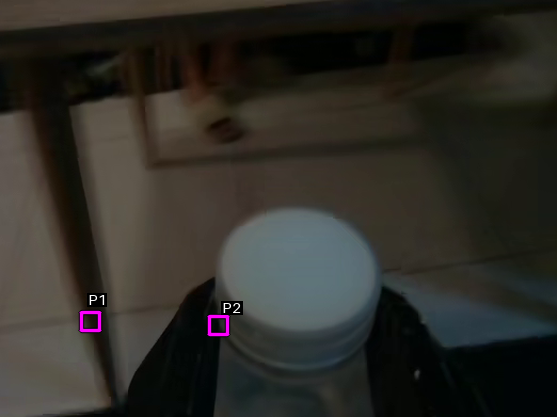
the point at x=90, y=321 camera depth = 714 millimeters
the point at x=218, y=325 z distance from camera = 81 millimeters
